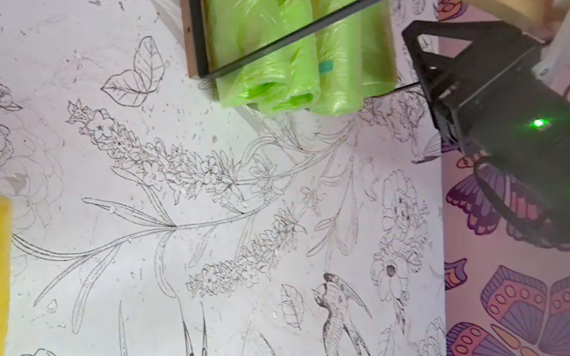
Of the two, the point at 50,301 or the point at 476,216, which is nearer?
the point at 50,301

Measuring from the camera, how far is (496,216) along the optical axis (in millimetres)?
768

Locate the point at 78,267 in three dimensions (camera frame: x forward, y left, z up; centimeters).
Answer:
(24.8, 13.2, -5.3)

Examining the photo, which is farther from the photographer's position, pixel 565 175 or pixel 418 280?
pixel 418 280

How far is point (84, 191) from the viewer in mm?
260

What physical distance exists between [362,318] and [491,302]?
0.298 meters

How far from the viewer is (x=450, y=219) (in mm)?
800

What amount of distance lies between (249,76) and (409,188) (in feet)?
1.291

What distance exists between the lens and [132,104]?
30.4cm

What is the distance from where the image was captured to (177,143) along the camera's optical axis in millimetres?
335

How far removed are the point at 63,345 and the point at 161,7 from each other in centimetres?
25.4

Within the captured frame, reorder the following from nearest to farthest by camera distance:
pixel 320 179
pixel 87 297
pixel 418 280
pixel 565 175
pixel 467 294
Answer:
pixel 87 297
pixel 565 175
pixel 320 179
pixel 418 280
pixel 467 294

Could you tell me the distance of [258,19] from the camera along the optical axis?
0.338 metres

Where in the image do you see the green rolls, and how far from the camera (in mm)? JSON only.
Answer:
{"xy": [288, 9], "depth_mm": 377}

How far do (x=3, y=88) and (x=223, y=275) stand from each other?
0.218 meters

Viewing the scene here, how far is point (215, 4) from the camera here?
0.344 metres

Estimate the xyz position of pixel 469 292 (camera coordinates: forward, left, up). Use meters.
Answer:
(0.764, -0.267, -0.171)

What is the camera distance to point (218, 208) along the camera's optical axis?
364 mm
